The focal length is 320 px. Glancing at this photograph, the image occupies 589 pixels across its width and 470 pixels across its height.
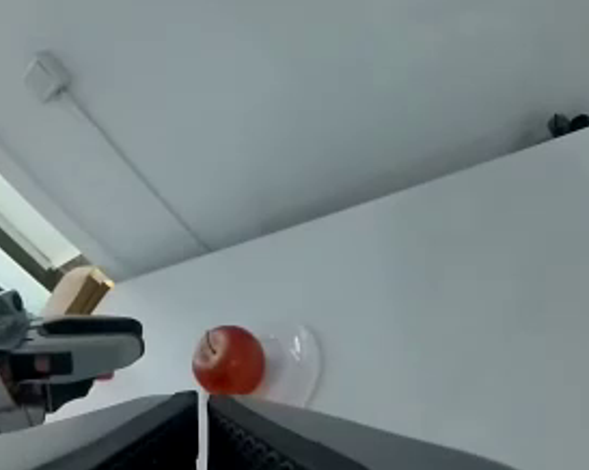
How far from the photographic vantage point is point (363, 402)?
0.960 ft

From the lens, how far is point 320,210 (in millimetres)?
667

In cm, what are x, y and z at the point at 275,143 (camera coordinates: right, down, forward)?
(-3.1, -16.6, 58.5)

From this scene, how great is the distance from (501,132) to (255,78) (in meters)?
0.430

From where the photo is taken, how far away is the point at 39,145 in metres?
0.593

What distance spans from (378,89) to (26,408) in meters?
0.606

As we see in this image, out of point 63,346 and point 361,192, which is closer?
point 63,346

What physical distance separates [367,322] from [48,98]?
69.6 cm

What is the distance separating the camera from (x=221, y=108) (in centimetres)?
54.5

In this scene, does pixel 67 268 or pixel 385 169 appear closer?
pixel 385 169

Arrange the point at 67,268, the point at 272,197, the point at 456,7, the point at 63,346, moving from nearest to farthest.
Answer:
1. the point at 63,346
2. the point at 456,7
3. the point at 272,197
4. the point at 67,268

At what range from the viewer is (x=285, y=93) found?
52.5 centimetres

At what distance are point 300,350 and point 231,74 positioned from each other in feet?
1.431

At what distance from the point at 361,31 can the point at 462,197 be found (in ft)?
0.914

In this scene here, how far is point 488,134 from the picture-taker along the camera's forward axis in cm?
54.3

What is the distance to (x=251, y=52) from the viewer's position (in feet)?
1.582

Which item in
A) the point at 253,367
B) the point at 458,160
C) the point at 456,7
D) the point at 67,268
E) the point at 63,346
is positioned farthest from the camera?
the point at 67,268

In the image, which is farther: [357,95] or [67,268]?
[67,268]

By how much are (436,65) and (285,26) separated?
240 millimetres

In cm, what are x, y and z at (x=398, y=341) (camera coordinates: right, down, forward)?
(10.4, 10.3, 32.0)

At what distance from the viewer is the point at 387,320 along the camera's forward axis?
344 mm

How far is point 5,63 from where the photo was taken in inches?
18.25

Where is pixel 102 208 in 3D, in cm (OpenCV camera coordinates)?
(-46.8, -6.7, 70.7)
